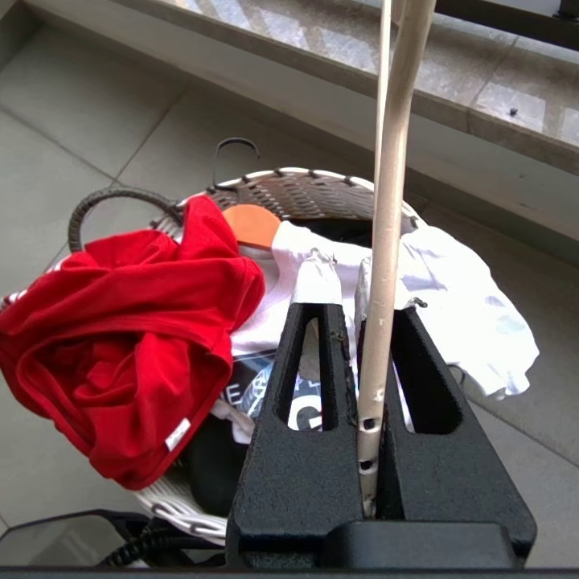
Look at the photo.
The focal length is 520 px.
[request] What does the red garment at [109, 342] measure across?
(1) 43 centimeters (2) 21 centimeters
[reply] 2
[request] Can you see whether the red garment at [109, 342] or the laundry basket at [305, 194] is farther from the camera?
(1) the laundry basket (2) the red garment
[reply] 1
